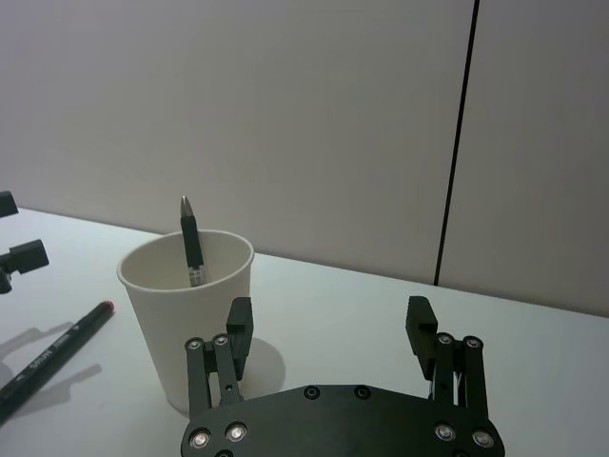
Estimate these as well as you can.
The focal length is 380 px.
Farther one, the spot at pixel column 2, row 250 or the spot at pixel column 199, row 299? spot at pixel column 2, row 250
If I'm looking through this camera, how far away is the spot at pixel column 304, row 372 (cm)? Digits only. 30.9
Camera distance of the spot at pixel column 277, row 303 (cm)? Digits only. 40.2
How far does the spot at pixel column 554, row 70 lie from the point of view of this shot (cm)? Digits only. 31.7
